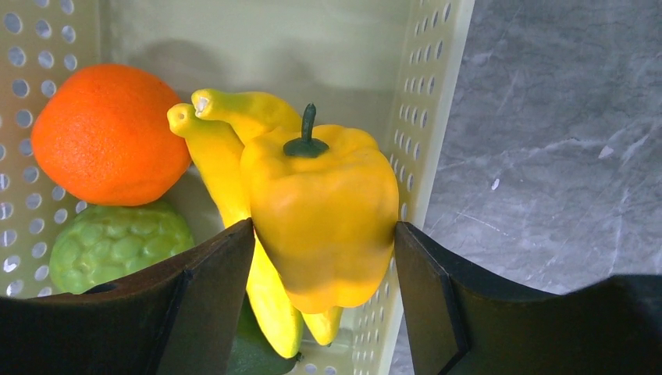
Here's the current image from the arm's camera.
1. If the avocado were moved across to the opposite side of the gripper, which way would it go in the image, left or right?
right
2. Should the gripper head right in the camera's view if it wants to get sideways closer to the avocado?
no
